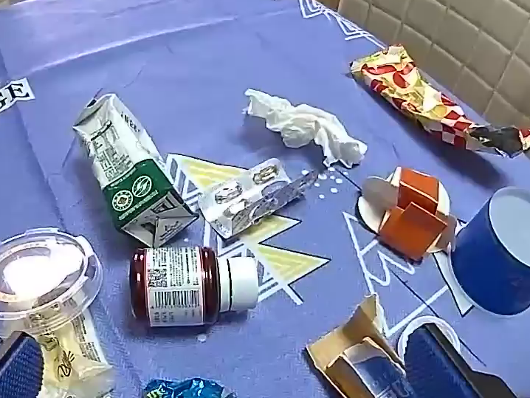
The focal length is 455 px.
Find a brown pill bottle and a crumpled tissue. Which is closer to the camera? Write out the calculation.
Brown pill bottle: pixel (187, 289), depth ≈ 23.3 cm
Crumpled tissue: pixel (305, 126), depth ≈ 33.8 cm
Compare the depths: 23.3 < 33.8
Answer: brown pill bottle
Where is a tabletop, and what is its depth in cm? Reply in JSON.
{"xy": [91, 27], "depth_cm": 48.0}
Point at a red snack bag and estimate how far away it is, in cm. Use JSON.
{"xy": [431, 104], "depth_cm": 39.1}
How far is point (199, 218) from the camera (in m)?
0.315
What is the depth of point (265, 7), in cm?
52.7
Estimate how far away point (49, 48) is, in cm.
44.9
